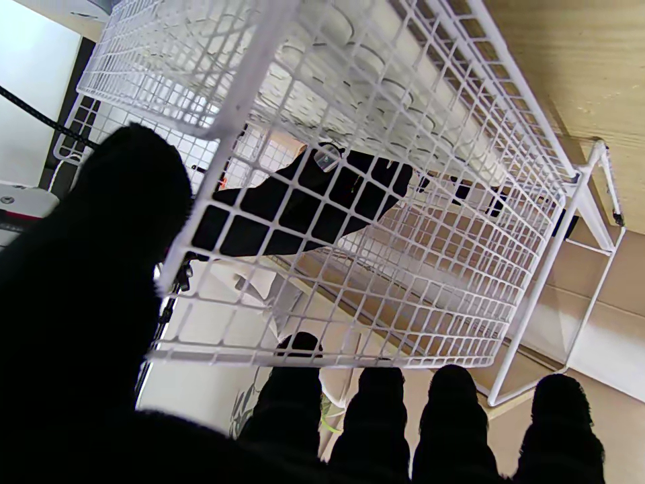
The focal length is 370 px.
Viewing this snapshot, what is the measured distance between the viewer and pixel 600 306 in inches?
14.49

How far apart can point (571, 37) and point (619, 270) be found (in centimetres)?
32.7

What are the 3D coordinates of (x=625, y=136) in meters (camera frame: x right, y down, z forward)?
(0.154, -0.054, 0.180)

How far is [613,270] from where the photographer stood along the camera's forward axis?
36.3 cm

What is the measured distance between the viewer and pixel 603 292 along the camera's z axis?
0.37 m

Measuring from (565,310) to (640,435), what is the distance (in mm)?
137

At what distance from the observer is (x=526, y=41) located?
145mm

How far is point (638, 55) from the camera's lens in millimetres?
125

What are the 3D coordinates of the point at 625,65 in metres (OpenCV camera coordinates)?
(0.114, -0.066, 0.132)

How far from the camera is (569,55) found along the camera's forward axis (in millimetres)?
141

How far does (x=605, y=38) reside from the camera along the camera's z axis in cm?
12.4

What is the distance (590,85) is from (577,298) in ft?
0.99

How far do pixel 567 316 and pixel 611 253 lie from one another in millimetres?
78

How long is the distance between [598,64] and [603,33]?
0.064ft

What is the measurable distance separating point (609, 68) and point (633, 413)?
379mm

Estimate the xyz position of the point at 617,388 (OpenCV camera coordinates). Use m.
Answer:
(0.299, 0.149, 0.359)

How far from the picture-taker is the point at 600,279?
369mm

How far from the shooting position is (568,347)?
0.38 meters
